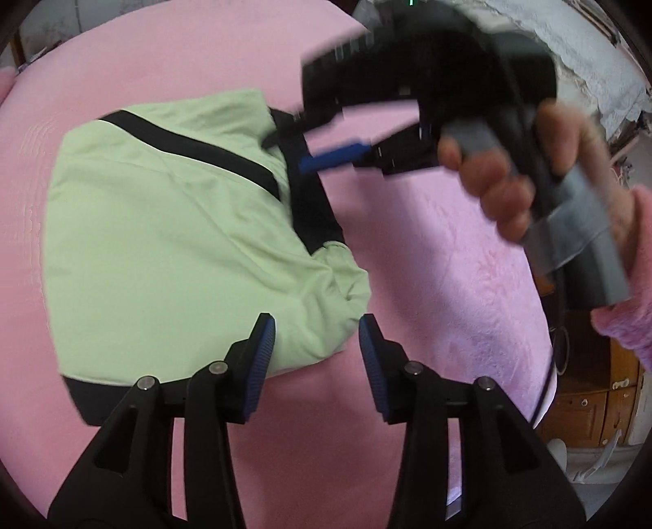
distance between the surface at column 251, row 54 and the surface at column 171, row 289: 0.482 m.
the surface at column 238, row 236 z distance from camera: 0.160 m.
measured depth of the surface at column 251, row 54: 0.360 m.
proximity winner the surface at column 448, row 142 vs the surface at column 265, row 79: The surface at column 448, row 142.
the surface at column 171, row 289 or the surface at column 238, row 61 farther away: The surface at column 238, row 61.
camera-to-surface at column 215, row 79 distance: 0.315 m.
